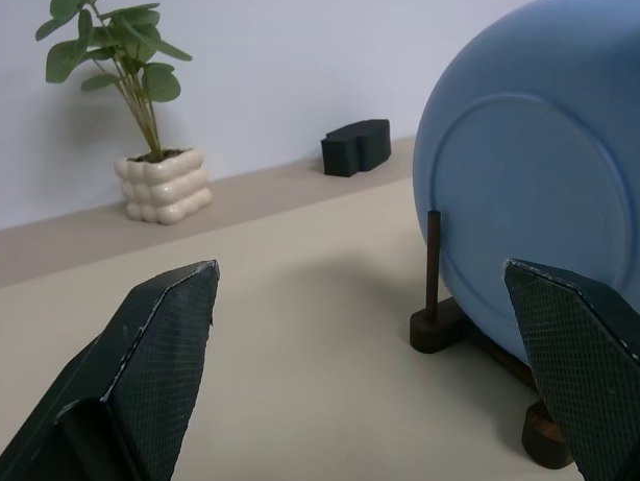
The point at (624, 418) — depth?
6.2 cm.

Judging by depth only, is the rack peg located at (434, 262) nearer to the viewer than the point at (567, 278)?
Nope.

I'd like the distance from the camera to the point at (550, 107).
15.7 cm.

